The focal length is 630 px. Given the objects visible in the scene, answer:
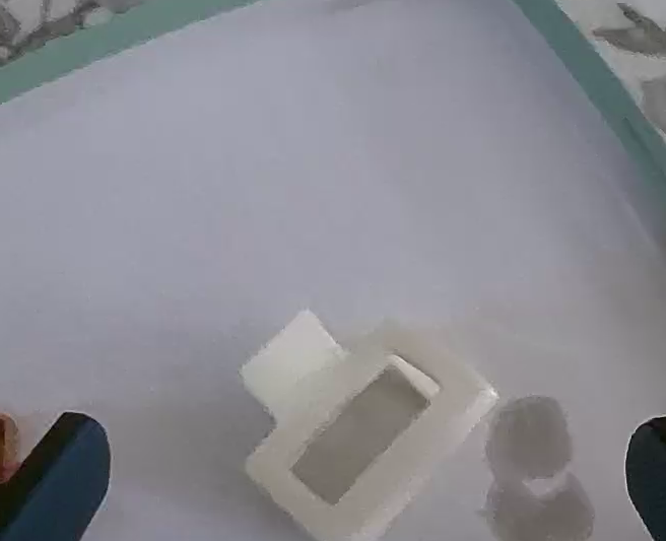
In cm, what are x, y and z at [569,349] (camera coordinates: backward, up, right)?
(-16.3, -2.2, 6.5)

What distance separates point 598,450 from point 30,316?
170 mm

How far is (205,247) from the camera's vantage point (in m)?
0.18

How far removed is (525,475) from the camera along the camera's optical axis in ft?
0.49

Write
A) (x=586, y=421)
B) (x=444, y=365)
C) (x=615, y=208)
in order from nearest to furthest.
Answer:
(x=444, y=365), (x=586, y=421), (x=615, y=208)

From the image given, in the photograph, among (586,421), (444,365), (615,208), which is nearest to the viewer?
(444,365)

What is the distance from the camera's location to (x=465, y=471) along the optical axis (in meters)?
0.15

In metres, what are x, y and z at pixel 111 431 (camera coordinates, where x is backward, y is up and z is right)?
(-0.163, -0.045, -0.062)

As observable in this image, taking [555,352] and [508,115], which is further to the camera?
[508,115]

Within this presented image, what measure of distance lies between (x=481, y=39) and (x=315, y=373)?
0.14 m

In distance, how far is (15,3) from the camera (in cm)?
24.7

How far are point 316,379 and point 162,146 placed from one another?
10.2 centimetres

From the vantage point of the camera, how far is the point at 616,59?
0.680ft

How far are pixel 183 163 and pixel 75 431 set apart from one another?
0.12m

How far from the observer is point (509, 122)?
0.633 ft

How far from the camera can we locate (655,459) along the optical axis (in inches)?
3.61

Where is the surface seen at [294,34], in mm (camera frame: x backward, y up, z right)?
(-214, 85, -14)

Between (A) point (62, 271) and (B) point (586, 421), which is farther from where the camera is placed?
(A) point (62, 271)

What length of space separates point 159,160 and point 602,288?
0.471 ft

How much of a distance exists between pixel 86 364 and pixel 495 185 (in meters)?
0.13

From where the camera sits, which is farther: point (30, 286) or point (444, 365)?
point (30, 286)

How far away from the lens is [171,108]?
0.21 metres

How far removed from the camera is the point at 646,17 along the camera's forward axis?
0.707 feet
